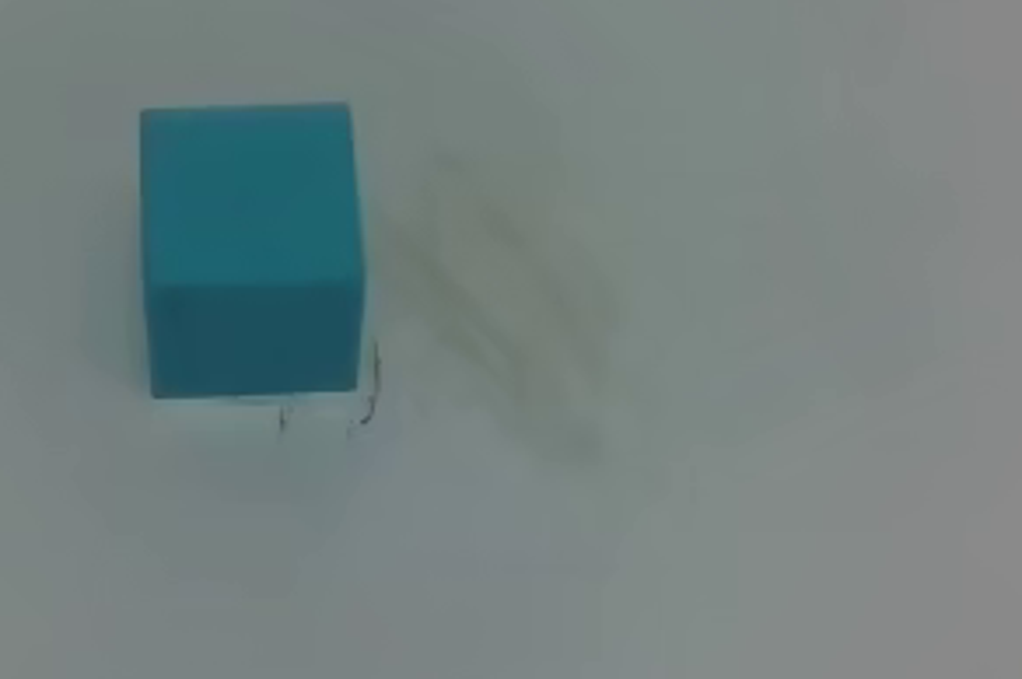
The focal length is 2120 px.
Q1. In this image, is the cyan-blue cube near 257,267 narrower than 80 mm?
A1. Yes

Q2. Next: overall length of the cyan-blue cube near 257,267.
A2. Roughly 5.4 cm.

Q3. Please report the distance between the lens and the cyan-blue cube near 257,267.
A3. Maybe 36.6 cm.

